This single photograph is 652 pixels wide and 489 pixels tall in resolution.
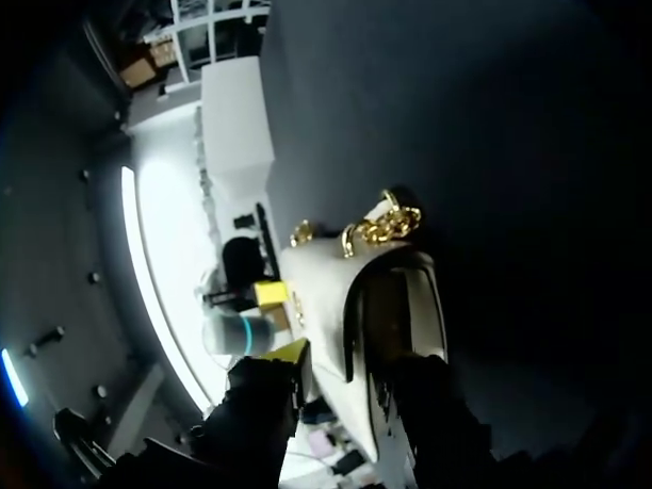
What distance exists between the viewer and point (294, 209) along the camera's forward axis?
369mm

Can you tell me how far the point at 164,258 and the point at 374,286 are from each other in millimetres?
3149

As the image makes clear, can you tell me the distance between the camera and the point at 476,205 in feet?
0.233

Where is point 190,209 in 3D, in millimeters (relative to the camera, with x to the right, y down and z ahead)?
(-1755, -467, 2525)

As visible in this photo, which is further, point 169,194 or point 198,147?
point 169,194

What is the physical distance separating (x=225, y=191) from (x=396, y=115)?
1.905 feet

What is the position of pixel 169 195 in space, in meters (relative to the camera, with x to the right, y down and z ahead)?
(-2.063, -0.664, 2.425)

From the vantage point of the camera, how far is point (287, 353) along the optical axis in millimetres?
93

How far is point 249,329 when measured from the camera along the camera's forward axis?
18.57 inches

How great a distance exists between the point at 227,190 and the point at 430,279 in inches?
23.57

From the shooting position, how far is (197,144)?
1844 millimetres

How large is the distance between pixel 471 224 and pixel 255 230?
85.24 inches

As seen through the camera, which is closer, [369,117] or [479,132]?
[479,132]

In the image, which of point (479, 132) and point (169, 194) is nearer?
point (479, 132)

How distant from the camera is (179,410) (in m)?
2.075

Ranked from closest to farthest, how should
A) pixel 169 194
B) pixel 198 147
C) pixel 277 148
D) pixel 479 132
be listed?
pixel 479 132
pixel 277 148
pixel 198 147
pixel 169 194

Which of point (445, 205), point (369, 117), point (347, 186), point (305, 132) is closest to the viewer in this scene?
point (445, 205)

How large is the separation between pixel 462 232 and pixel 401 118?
0.063 metres

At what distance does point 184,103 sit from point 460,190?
3681mm

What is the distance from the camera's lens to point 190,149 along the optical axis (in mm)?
2493

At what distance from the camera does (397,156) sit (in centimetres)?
10.7

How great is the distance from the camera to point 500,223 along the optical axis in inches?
2.46

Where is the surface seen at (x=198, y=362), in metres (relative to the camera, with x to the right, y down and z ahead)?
(-1.810, 1.610, 2.483)
